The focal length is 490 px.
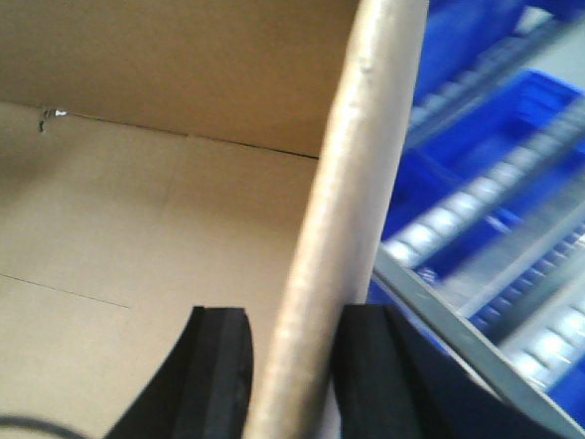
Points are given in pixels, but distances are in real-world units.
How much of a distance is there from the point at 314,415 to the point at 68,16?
0.268 m

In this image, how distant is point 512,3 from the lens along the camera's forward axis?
72.8 cm

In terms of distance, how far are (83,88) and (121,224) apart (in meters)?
0.100

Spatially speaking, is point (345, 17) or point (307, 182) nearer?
point (345, 17)

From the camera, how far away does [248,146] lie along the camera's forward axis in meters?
0.357

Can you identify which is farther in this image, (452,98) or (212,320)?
(452,98)

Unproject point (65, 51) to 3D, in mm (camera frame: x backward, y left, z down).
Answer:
(-308, 144, -107)

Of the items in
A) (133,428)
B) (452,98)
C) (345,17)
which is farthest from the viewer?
(452,98)

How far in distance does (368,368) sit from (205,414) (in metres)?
0.030

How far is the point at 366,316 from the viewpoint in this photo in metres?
0.104

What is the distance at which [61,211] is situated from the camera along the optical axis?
361 millimetres

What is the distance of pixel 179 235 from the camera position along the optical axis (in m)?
0.341

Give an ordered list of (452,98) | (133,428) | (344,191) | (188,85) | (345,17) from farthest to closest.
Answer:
(452,98), (188,85), (345,17), (344,191), (133,428)

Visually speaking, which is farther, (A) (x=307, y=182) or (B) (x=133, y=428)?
(A) (x=307, y=182)

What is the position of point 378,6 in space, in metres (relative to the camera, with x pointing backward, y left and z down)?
(-0.106, -0.019, -0.046)

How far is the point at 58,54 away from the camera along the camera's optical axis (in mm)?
312

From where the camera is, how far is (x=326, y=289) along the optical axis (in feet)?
0.317

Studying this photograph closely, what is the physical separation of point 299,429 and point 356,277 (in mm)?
40

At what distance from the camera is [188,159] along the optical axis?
36.3 cm

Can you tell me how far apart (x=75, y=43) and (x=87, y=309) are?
0.171 m

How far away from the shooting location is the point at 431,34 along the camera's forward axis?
0.657 m

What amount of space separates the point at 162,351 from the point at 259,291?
0.071m

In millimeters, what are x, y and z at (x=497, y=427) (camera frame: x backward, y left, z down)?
(-70, -28, 29)
